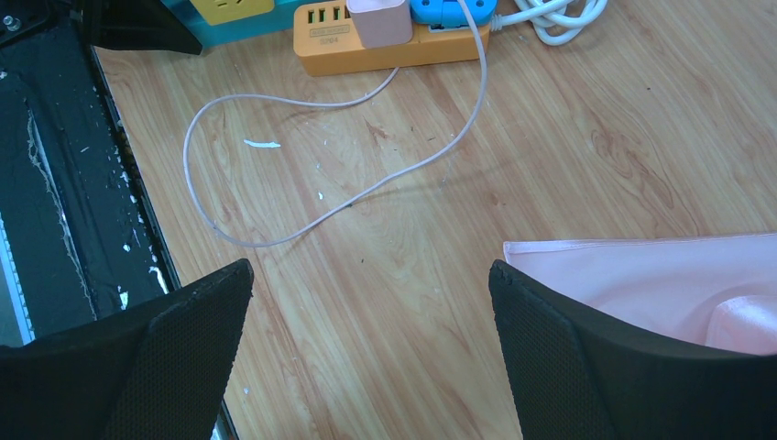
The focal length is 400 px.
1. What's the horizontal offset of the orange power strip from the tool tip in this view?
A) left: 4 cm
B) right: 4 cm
A) left: 4 cm
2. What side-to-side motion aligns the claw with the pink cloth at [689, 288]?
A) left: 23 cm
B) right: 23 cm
B) right: 23 cm
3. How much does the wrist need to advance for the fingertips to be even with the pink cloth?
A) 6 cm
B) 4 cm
A) 6 cm
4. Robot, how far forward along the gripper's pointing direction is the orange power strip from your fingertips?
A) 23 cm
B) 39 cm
A) 23 cm
